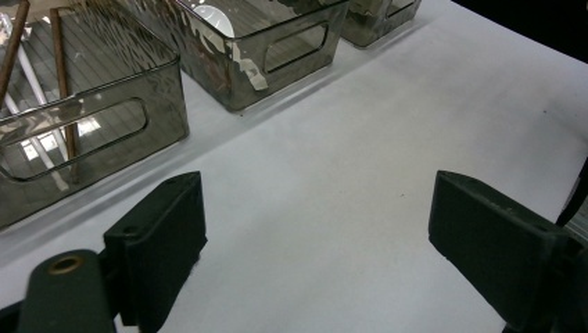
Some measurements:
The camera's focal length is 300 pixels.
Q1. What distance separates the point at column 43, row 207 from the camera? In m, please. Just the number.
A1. 0.201

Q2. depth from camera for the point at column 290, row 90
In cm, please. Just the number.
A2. 31.4

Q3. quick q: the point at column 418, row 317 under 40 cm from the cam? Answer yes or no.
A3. yes

